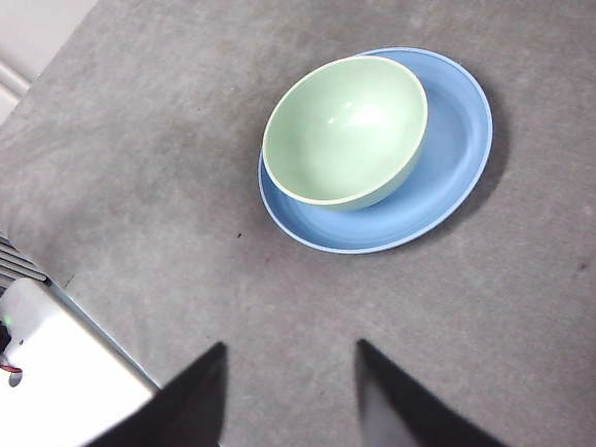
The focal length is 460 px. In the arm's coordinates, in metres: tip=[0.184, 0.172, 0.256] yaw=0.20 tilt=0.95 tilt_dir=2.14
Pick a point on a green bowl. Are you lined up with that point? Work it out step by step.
Green bowl: at (343, 138)
Spot straight below the gripper: (443, 440)
Offset right in the picture ≈ -0.049 m
Offset up in the picture ≈ 0.260 m
Picture right, in the arm's axes = (cos(yaw), sin(yaw)) = (cos(0.20), sin(0.20)) = (0.980, 0.199)
Picture up, in the arm's axes = (-sin(yaw), cos(yaw)) = (-0.199, 0.980)
Move = offset right * picture right + offset up * picture up = -0.049 * (0.980, 0.199) + 0.260 * (-0.199, 0.980) = (-0.100, 0.245) m
Target = tip + move = (0.184, 0.172) + (-0.100, 0.245) = (0.084, 0.417) m
Length of the move = sqrt((-0.100)^2 + 0.245^2) = 0.265 m
Lined up (within 0.02 m)? 0.265 >= 0.02, so no
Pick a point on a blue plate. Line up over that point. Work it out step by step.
Blue plate: at (448, 170)
Spot straight below the gripper: (443, 440)
Offset right in the picture ≈ 0.035 m
Offset up in the picture ≈ 0.200 m
Picture right, in the arm's axes = (cos(yaw), sin(yaw)) = (cos(0.20), sin(0.20)) = (0.980, 0.199)
Picture up, in the arm's axes = (-sin(yaw), cos(yaw)) = (-0.199, 0.980)
Move = offset right * picture right + offset up * picture up = 0.035 * (0.980, 0.199) + 0.200 * (-0.199, 0.980) = (-0.005, 0.203) m
Target = tip + move = (0.184, 0.172) + (-0.005, 0.203) = (0.179, 0.375) m
Length of the move = sqrt((-0.005)^2 + 0.203^2) = 0.203 m
Lined up before the move (within 0.02 m)? 0.203 >= 0.02, so no
